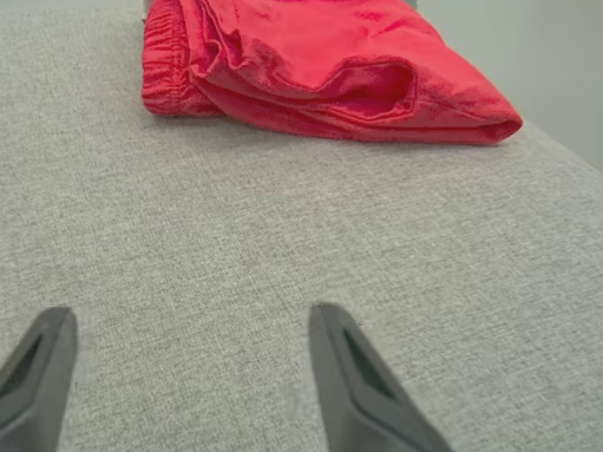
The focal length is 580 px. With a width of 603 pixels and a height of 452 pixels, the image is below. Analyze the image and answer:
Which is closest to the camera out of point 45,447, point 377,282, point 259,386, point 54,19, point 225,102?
point 45,447

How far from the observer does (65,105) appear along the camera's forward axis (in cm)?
27.2

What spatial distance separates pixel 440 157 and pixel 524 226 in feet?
0.160

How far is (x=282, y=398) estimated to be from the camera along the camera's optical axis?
0.171 metres

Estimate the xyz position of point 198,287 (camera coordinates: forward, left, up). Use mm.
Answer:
(196, 35, -21)

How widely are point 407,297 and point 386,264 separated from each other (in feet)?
0.051

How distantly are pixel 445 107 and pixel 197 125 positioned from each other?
10.6cm

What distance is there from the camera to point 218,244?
0.697 ft

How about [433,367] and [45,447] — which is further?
[433,367]

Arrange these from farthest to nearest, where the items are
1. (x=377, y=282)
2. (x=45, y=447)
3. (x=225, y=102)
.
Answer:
(x=225, y=102) > (x=377, y=282) > (x=45, y=447)

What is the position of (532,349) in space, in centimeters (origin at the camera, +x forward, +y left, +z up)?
(20.2, -7.2, -4.0)

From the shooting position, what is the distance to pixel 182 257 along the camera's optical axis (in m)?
0.205

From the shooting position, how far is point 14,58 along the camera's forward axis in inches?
12.25

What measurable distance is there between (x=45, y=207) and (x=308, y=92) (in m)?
0.117

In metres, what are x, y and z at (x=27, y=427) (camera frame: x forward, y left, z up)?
(0.072, 0.037, -0.028)

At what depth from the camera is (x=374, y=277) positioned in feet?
0.696

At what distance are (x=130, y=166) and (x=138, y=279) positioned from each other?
0.065m

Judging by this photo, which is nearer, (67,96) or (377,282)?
(377,282)

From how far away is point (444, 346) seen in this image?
0.643ft

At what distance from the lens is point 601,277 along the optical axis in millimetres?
233

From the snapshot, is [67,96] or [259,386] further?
[67,96]

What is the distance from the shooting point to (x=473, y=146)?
288mm

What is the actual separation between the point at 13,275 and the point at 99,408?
2.46 inches
